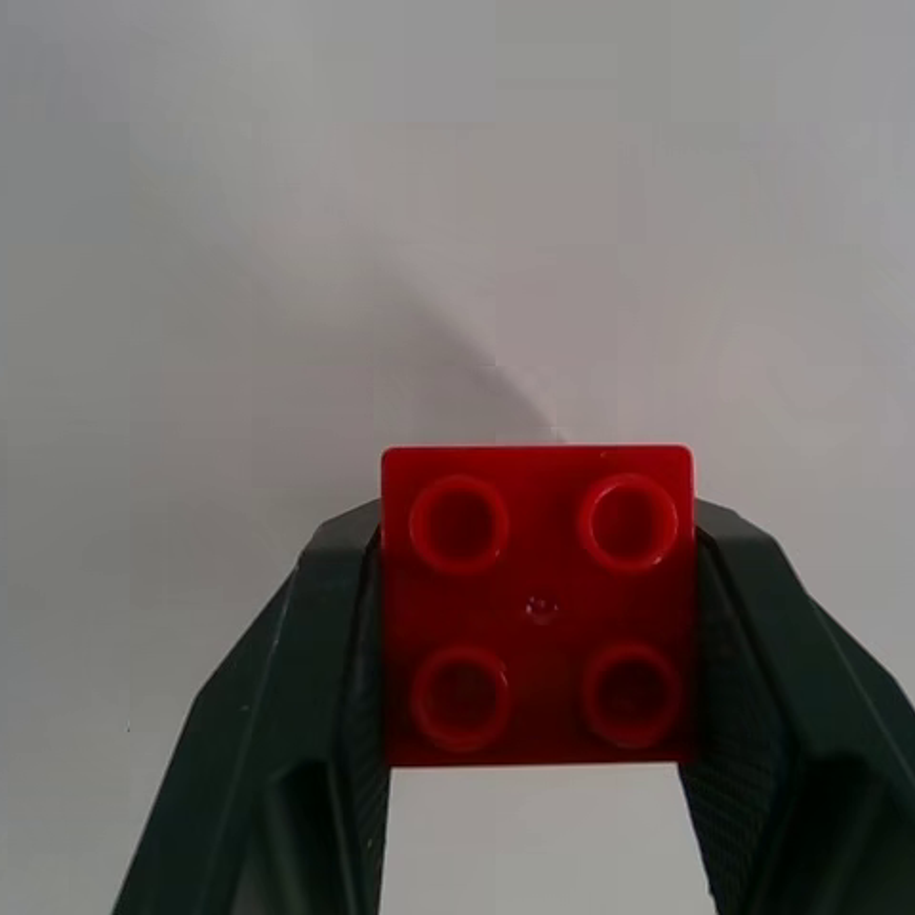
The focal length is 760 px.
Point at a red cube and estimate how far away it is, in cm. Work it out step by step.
Position in the image: (540, 620)
Edges: (536, 447), (542, 763)
Span in pixels = √((542 - 536)² + (763 - 447)²) = 316 px
Physical span ≈ 3.2 cm
Distance = focal length × physical span / span in pixels = 760 × 3.2 / 316 = 7.7 cm
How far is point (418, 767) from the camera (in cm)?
7.5
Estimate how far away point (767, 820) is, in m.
0.061
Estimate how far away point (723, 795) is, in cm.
6.8
